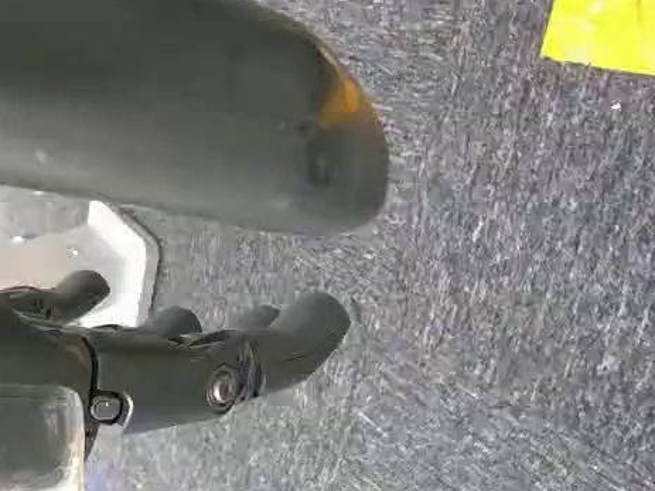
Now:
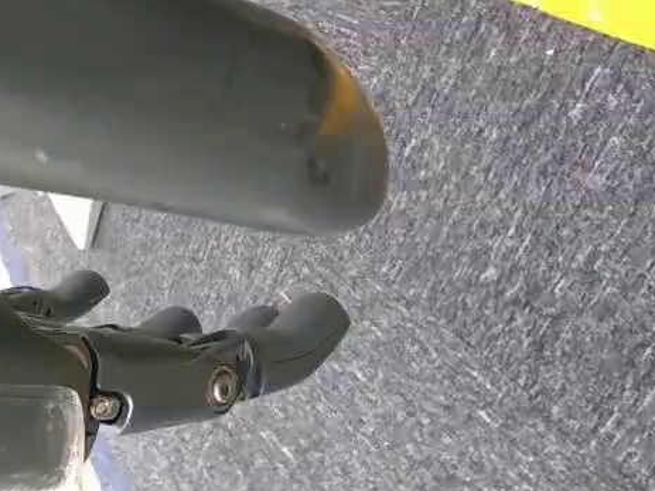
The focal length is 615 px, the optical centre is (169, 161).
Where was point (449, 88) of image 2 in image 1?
[509, 161]
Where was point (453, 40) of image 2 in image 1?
[502, 110]
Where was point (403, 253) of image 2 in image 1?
[497, 351]
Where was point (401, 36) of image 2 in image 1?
[442, 115]
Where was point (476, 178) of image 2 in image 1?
[563, 255]
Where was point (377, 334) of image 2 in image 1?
[485, 452]
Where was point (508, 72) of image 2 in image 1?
[573, 135]
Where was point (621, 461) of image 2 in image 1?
out of view
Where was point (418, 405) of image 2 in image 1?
out of view
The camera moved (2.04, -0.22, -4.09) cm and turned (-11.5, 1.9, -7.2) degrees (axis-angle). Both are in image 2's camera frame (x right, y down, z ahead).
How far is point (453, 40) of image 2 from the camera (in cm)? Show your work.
Match in image 1: (502, 110)
Lens distortion: small
Corrected for the turn = (502, 110) rotated by (11.5, -1.9, 7.2) degrees = (497, 27)
Disparity in x = 497 - 453 = 44 px
Pixels from centre = 497 - 169 = 328 px
Depth = (focal length · move right - pixels from centre · move ahead) / disparity = (615 · 2.04 - 328 · (-4.09)) / 44 = (1254.6 - (-1341.52)) / 44 = 2596.12 / 44 = 59.0 cm
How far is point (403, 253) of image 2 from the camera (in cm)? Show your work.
Match in image 1: (497, 351)
Lens distortion: small
Corrected for the turn = (497, 351) rotated by (11.5, -1.9, 7.2) degrees = (440, 256)
Disparity in x = 440 - 403 = 37 px
Pixels from centre = 440 - 169 = 271 px
Depth = (focal length · move right - pixels from centre · move ahead) / disparity = (615 · 2.04 - 271 · (-4.09)) / 37 = (1254.6 - (-1108.39)) / 37 = 2362.99 / 37 = 63.9 cm
